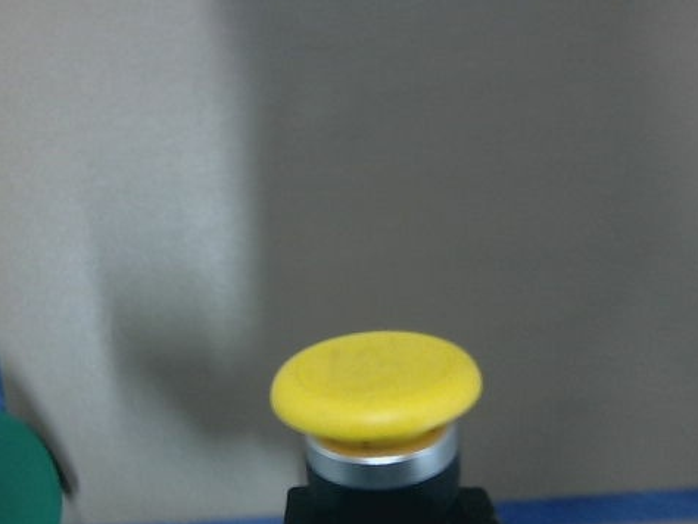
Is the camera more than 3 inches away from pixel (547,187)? Yes
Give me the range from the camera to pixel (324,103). About 6.3 inches
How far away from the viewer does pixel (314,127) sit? About 6.4 inches
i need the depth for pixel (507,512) About 7.2 inches
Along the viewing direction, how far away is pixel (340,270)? About 6.6 inches
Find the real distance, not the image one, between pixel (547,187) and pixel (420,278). About 1.5 inches
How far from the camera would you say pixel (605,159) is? About 6.6 inches
